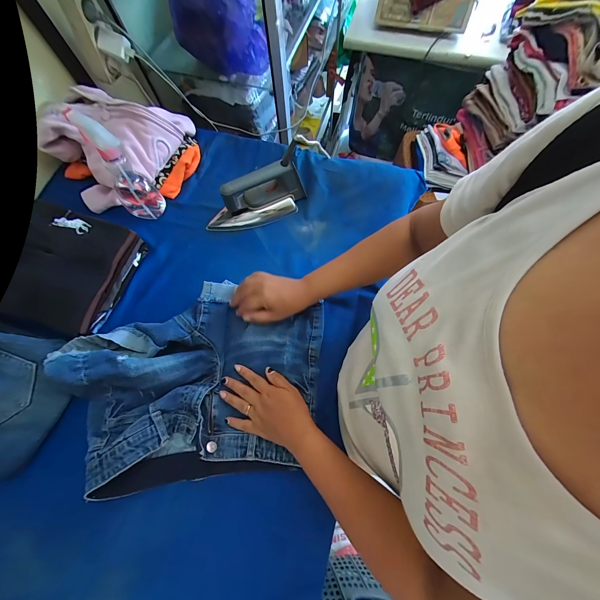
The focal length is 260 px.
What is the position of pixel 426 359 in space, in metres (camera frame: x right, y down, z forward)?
(0.096, 0.045, 0.193)

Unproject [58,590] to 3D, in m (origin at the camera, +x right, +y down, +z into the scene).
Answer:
(-0.350, 0.421, 0.370)

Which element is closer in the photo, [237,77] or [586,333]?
[586,333]

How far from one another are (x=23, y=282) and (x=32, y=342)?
0.340 ft

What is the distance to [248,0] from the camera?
23.16 inches

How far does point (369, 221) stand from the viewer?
21.85 inches

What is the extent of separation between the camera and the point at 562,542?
0.122m

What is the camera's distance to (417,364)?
0.667ft

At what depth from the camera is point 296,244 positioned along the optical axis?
56.5cm

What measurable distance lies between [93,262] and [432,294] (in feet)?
1.821

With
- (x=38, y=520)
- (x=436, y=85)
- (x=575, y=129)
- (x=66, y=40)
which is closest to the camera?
(x=575, y=129)

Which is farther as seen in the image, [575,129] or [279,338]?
[279,338]

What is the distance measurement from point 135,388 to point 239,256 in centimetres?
30.8

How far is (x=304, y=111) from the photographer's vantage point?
51.66 inches

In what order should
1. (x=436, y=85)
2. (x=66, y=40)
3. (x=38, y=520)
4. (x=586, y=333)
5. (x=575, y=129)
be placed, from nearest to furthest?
(x=586, y=333), (x=575, y=129), (x=38, y=520), (x=66, y=40), (x=436, y=85)

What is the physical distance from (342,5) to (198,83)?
3.724ft

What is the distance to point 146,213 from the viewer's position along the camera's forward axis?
573 millimetres

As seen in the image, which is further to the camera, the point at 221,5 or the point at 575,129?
the point at 221,5

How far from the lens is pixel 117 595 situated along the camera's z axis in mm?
366

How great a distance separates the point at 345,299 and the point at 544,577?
1.279 ft

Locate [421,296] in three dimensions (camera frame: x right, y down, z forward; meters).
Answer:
(0.101, -0.003, 0.211)

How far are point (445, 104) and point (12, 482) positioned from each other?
68.65 inches

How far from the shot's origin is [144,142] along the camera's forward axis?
54.7 centimetres
